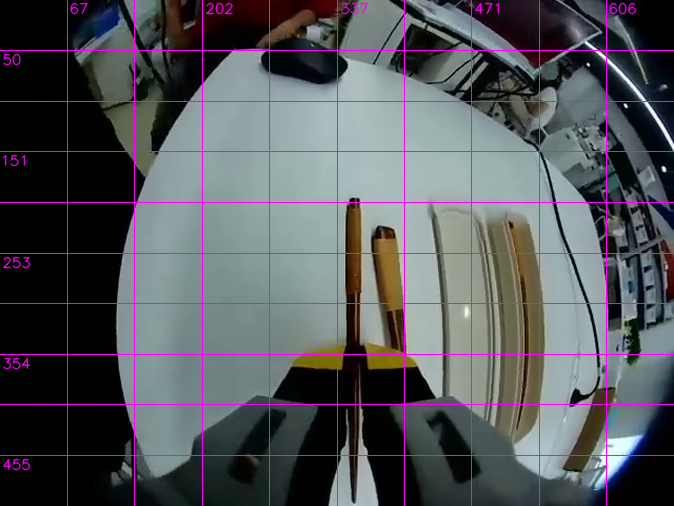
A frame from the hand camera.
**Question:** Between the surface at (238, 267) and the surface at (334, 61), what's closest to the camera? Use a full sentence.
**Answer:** Of the surface at (238, 267) and the surface at (334, 61), the lower depth value goes to the surface at (238, 267).

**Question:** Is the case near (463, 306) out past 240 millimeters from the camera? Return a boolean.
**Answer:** False

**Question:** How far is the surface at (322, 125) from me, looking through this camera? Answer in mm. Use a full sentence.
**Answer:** Measured from the camera, the surface at (322, 125) is 168 millimeters away.

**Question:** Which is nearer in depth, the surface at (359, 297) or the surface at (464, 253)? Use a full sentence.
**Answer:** Comparing the surface at (359, 297) and the surface at (464, 253), the smaller distance from the camera belongs to the surface at (359, 297).

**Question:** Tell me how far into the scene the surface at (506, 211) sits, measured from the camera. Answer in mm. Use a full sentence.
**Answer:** From the look of it, the surface at (506, 211) is 209 millimeters from the camera.

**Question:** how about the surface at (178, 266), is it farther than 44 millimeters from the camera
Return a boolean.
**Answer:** True

